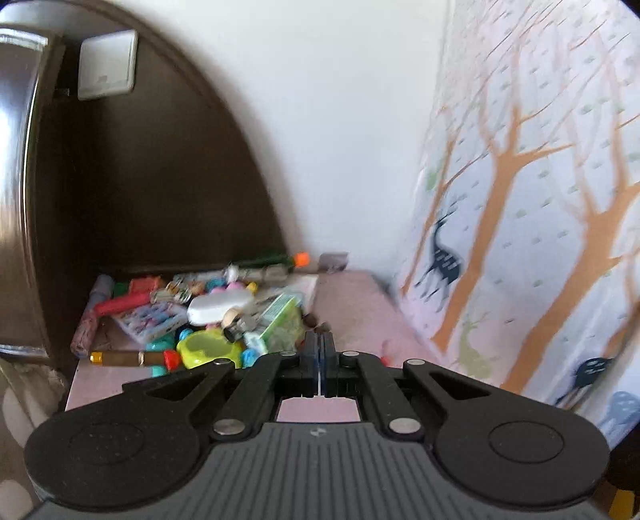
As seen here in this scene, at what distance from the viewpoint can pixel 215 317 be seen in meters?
0.31

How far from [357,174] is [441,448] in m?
0.47

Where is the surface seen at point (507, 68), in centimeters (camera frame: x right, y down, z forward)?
(20.9, -22.0, 22.5)

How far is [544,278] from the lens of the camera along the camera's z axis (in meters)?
0.23

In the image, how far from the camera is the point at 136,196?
36.5cm

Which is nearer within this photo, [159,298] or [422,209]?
[159,298]

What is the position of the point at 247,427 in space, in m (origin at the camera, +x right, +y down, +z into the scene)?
(-0.016, 0.035, 0.059)

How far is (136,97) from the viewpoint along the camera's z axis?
0.29m

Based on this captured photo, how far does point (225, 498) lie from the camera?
0.04 metres

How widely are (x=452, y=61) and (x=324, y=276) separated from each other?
1.402ft

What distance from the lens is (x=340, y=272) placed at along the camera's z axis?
560mm

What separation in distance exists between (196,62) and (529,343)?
53.4 centimetres

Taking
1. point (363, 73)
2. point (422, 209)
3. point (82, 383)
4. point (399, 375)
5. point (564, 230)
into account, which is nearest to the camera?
point (399, 375)

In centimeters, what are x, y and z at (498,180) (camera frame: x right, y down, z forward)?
(19.5, -9.4, 27.0)

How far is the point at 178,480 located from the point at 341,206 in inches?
19.39

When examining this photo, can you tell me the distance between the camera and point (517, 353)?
26.5cm

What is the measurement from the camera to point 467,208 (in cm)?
32.0

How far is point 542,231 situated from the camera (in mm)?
228

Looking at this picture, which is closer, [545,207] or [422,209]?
[545,207]

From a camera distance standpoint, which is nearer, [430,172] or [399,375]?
[399,375]

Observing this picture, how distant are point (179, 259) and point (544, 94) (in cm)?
52.8

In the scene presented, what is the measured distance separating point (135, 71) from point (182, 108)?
0.292 feet

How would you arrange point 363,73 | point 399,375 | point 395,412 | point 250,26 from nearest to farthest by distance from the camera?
point 395,412 → point 399,375 → point 250,26 → point 363,73
